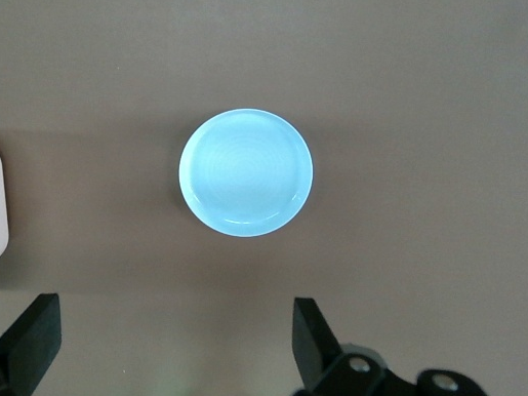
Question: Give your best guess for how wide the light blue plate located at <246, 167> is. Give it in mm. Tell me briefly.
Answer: Roughly 182 mm.

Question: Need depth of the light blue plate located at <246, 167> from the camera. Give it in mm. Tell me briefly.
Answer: It's about 562 mm away.

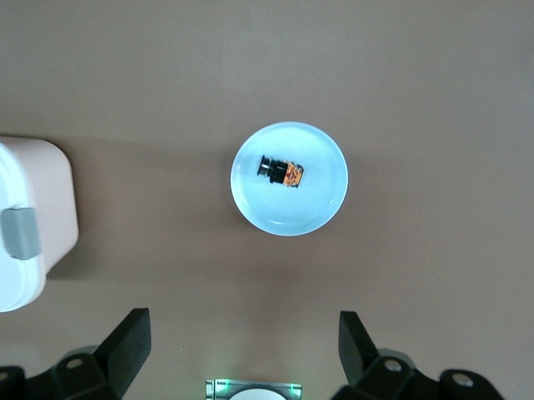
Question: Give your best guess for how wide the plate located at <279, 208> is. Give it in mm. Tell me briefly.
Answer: Roughly 184 mm.

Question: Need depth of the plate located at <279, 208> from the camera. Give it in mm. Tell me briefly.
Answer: It's about 540 mm away.

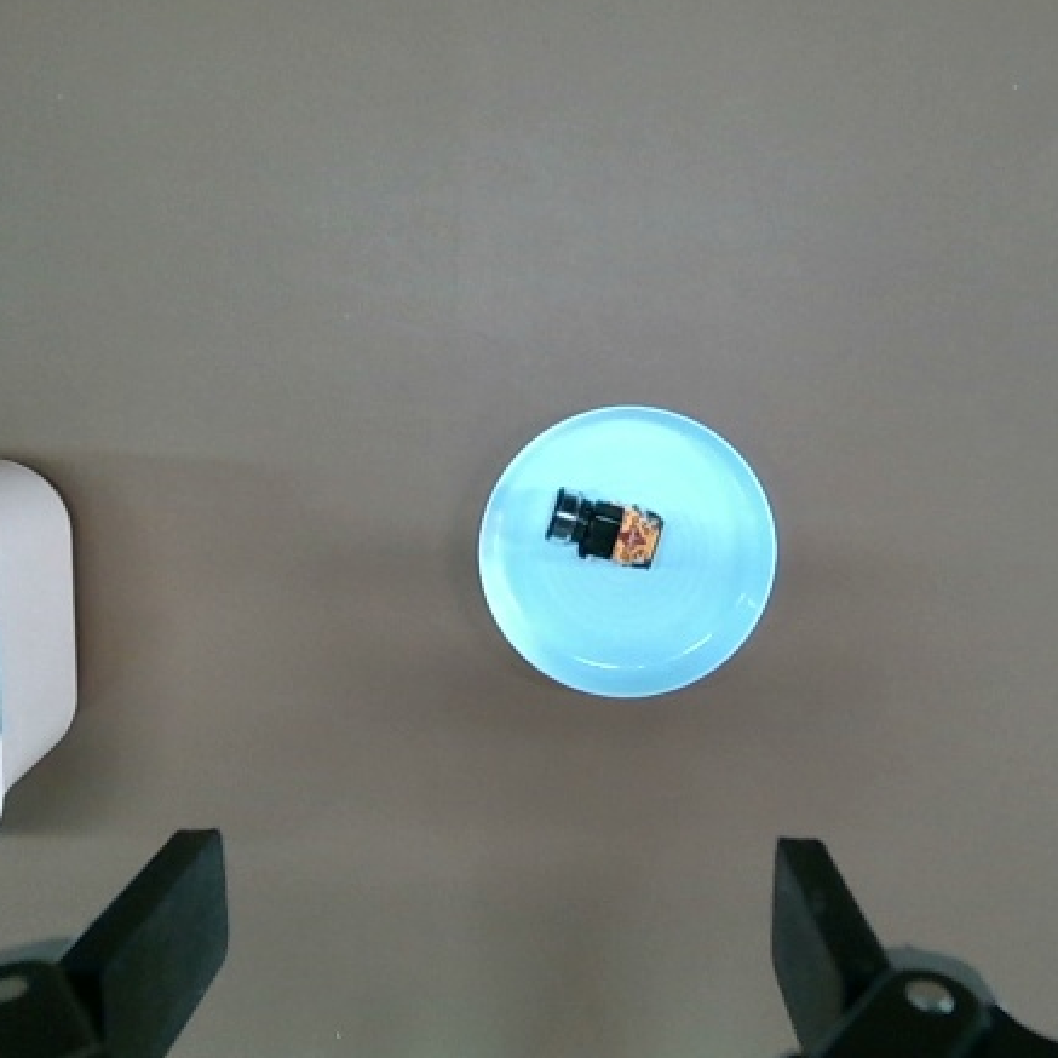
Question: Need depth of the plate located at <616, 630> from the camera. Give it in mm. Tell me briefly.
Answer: It's about 606 mm away.

